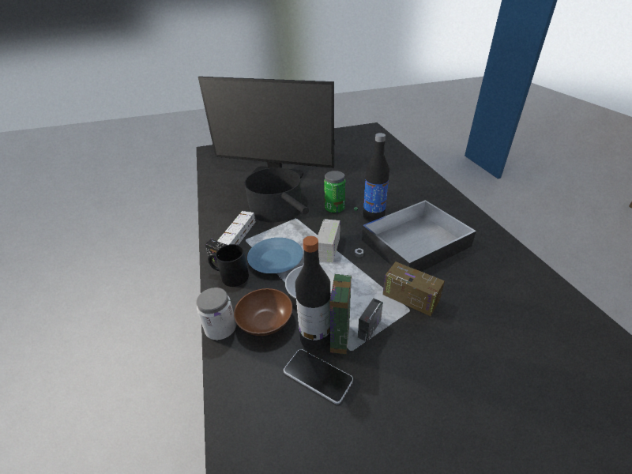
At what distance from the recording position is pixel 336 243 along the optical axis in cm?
110.8

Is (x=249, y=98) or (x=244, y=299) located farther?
(x=249, y=98)

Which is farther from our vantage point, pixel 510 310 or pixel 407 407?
pixel 510 310

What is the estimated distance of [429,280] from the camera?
91.0 centimetres

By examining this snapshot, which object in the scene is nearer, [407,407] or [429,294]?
[407,407]

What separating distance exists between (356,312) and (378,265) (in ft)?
0.65

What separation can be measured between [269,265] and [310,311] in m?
0.35

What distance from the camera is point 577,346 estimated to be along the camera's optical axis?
83.1 centimetres

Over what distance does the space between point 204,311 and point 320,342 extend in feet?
0.90

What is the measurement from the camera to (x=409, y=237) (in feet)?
3.84

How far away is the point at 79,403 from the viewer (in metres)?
1.64

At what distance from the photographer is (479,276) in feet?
3.35

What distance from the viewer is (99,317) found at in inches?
80.24

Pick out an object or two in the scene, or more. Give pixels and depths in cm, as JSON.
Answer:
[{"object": "jar", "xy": [216, 314], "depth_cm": 82.1}, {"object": "phone", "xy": [318, 376], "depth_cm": 78.3}, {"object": "box", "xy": [370, 320], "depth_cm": 82.1}, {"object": "bottle", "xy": [376, 182], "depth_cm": 115.5}]

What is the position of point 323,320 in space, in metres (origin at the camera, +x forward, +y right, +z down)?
(0.788, 0.017, 0.184)

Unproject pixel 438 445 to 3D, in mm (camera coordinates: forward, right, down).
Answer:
(673, 230, 392)

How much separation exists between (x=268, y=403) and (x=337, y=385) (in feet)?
0.49

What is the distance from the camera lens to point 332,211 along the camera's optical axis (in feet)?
4.25
